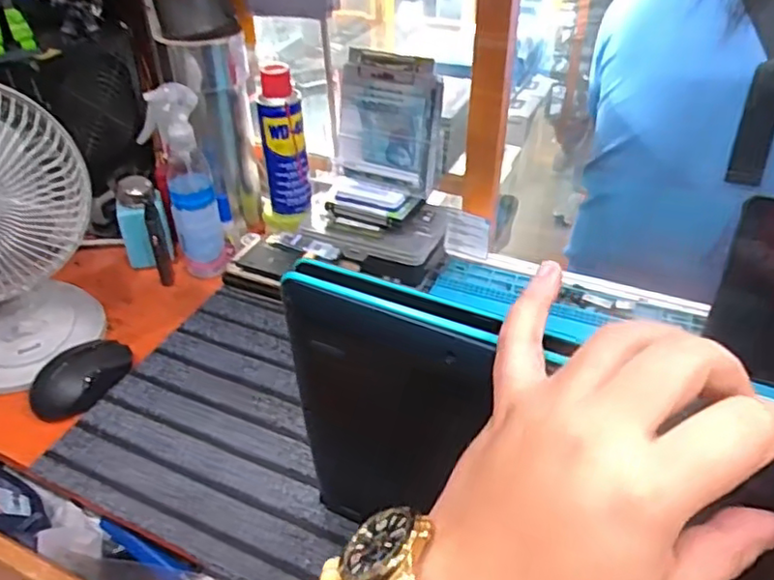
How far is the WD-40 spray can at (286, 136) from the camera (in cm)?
73.2
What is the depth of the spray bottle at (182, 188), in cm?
71.2
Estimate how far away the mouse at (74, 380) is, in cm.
60.4
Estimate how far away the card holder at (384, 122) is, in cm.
67.6
